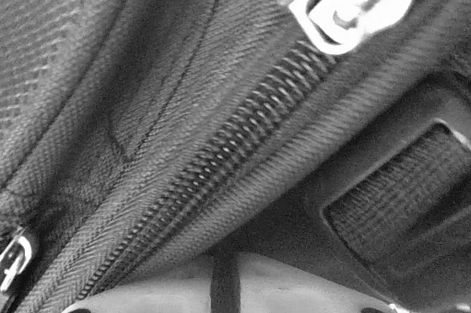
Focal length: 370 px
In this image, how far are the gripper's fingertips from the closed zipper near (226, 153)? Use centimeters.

4.2 cm

